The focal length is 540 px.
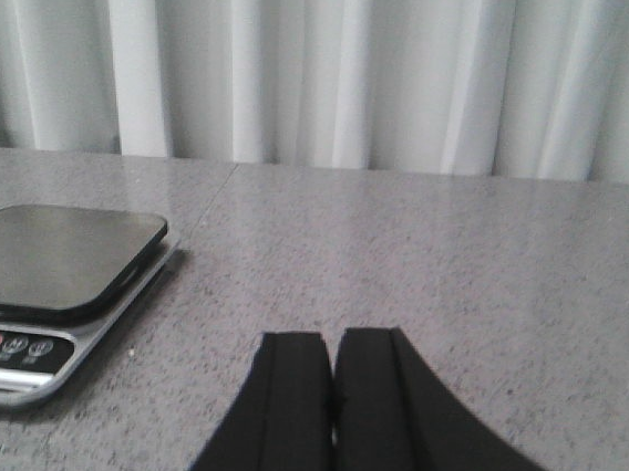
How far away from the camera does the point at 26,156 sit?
68.6cm

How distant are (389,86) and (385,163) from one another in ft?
0.325

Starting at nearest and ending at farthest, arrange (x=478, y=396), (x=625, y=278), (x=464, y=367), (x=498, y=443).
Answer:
1. (x=498, y=443)
2. (x=478, y=396)
3. (x=464, y=367)
4. (x=625, y=278)

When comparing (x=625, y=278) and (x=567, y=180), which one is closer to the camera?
(x=625, y=278)

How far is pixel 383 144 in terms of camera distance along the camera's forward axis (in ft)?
2.347

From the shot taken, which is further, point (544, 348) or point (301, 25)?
point (301, 25)

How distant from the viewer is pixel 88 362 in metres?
0.326

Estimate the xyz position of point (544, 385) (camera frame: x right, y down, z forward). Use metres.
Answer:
(0.135, 0.088, 0.323)

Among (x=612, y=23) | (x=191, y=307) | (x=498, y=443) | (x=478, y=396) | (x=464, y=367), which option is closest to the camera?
(x=498, y=443)

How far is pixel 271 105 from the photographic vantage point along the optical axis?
69.1cm

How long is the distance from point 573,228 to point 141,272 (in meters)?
0.411

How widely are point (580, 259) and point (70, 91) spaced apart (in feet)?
2.044

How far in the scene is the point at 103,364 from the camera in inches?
12.78

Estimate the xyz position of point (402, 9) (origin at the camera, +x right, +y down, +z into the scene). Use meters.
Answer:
(0.104, -0.268, 0.643)

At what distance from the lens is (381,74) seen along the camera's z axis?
0.676 metres

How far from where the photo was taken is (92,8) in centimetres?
68.0

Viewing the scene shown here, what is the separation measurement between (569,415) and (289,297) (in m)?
0.194

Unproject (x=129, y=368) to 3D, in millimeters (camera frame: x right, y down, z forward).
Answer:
(-108, 78, 322)

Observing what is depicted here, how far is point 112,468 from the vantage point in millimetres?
257

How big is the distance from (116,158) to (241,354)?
44.8cm

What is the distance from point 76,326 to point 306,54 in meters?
0.464

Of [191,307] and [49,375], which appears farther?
[191,307]

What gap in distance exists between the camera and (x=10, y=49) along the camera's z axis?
2.271 ft
